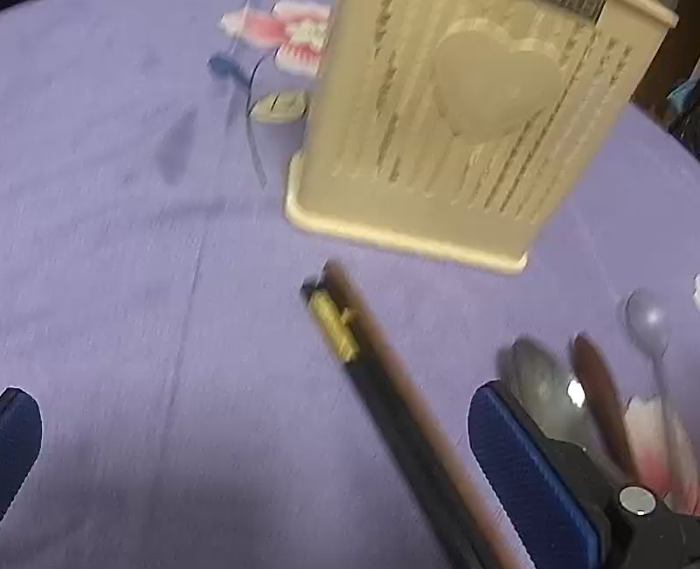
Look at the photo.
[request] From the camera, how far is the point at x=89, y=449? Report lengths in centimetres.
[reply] 16
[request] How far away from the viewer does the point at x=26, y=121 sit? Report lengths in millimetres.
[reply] 250
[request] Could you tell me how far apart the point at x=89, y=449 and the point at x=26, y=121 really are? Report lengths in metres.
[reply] 0.20
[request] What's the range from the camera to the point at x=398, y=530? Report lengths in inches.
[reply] 7
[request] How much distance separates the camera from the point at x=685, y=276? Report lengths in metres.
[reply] 0.34
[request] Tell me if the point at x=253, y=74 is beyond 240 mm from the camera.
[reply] Yep
